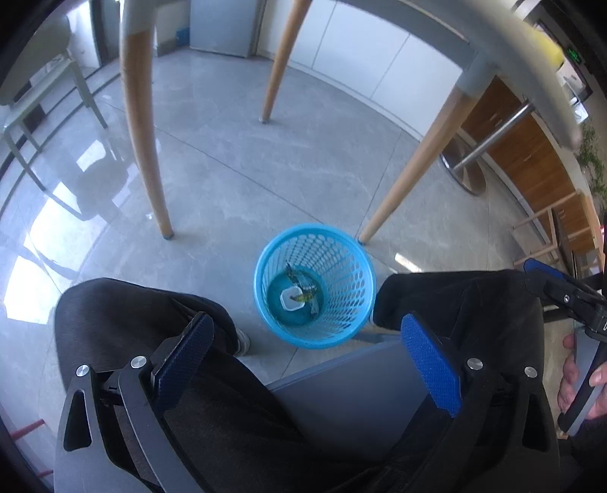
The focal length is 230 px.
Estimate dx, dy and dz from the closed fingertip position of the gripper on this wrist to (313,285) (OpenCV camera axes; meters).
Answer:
(0.023, 0.067, 0.551)

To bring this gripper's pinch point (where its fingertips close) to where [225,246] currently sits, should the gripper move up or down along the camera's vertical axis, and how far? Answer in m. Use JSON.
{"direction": "up", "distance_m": 0.048}

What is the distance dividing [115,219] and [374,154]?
1135mm

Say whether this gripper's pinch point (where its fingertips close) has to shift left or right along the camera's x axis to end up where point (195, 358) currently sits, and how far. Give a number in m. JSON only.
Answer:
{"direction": "left", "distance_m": 0.048}

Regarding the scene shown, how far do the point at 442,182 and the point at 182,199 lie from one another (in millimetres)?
1262

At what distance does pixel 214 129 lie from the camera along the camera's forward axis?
0.84 metres

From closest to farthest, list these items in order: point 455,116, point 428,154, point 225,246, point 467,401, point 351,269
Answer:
point 467,401 → point 455,116 → point 428,154 → point 351,269 → point 225,246

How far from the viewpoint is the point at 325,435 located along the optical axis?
0.21 m

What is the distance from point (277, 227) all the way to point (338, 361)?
56.7cm

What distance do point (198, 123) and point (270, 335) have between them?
35.47 inches

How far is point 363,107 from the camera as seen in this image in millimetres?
1125

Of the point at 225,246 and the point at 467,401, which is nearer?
the point at 467,401

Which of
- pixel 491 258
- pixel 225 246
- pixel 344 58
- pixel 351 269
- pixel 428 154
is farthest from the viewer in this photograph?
pixel 491 258

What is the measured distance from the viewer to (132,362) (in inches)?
2.41

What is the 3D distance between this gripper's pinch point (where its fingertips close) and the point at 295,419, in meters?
0.18

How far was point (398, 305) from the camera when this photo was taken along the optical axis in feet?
1.79

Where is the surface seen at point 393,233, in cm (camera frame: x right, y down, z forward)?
(35.0, -7.0, 88.8)

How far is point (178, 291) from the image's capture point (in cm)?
62.6

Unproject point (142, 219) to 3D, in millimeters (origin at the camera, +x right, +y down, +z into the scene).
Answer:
(-565, -107, 656)

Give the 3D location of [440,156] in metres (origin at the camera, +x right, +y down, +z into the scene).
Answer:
(0.821, -0.581, 1.171)

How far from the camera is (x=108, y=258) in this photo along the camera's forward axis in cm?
58.2

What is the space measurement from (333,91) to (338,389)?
1.39 metres

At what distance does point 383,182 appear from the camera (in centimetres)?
96.4

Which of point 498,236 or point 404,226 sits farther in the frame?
point 498,236

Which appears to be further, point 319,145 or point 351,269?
point 319,145

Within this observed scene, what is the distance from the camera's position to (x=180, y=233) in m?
0.68

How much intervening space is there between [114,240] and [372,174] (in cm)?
106.7
